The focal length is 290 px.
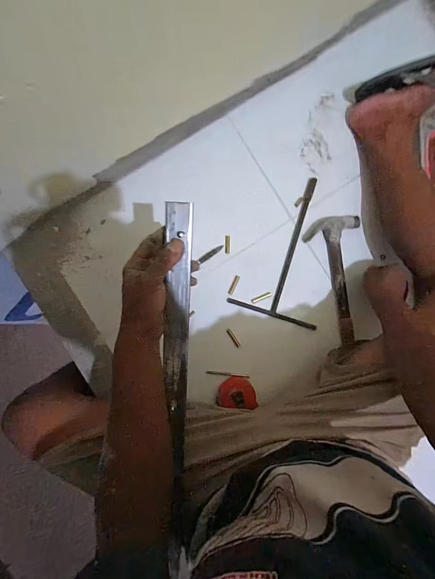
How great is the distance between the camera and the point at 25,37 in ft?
1.30

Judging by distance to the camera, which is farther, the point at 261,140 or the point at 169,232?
the point at 261,140

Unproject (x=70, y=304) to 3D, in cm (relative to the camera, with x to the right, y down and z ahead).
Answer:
(-29.2, 2.9, 57.2)

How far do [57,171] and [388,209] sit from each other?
25.17 inches

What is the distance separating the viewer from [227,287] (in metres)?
0.60

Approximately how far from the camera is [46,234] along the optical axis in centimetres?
56.2

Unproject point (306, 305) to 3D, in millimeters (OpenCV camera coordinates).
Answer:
(187, 33, 609)

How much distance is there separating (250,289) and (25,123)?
468mm

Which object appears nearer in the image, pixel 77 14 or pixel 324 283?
pixel 77 14

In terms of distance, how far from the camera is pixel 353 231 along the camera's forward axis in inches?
24.03

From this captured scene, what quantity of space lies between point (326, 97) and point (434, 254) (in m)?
0.40

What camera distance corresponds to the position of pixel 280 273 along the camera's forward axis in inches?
23.93

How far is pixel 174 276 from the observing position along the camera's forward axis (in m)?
0.37

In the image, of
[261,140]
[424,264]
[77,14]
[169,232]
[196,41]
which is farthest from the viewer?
[261,140]

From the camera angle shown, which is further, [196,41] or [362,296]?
[362,296]

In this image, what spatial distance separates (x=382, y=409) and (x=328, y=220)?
37.1 cm

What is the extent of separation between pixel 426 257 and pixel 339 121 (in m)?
0.34

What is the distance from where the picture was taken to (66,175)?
1.633ft

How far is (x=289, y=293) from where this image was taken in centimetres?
60.7

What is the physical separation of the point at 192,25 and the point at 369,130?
1.292 ft

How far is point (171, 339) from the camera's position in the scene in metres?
0.39

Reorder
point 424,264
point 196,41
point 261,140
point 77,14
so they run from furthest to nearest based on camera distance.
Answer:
point 261,140 > point 424,264 > point 196,41 > point 77,14

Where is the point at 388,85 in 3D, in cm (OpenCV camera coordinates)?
(35.6, -42.6, 60.2)
